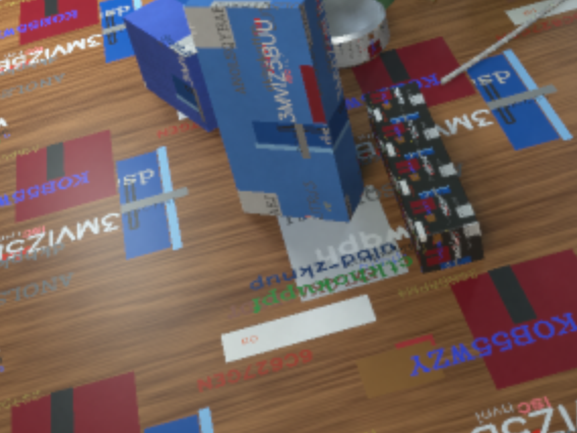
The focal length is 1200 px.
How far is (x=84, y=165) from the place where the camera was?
106.9 cm

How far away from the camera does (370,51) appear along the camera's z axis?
1095mm

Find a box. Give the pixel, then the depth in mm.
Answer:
[277,96], 873 mm

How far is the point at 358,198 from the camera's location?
3.098 feet

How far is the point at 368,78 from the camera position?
1.08 m

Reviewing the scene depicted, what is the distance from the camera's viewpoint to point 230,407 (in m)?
0.81

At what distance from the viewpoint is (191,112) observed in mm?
1078

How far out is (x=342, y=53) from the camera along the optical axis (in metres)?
1.09

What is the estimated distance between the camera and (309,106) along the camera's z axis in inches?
34.16
